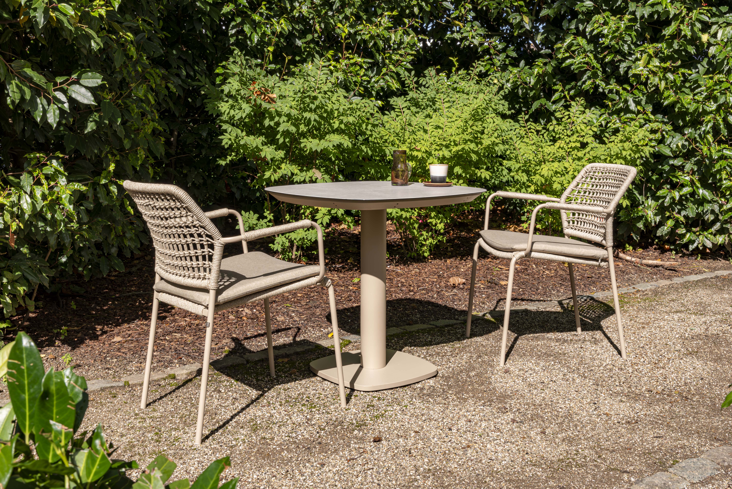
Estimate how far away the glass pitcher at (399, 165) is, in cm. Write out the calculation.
Opposite edges: (401, 149), (401, 185)
True size ≈ 15.6 cm
Size in the image = 185 - 149 = 36 px
Focal length ≈ 810 px
Distance = focal length × true size / size in the image = 810 × 15.6 / 36 = 351.0 cm
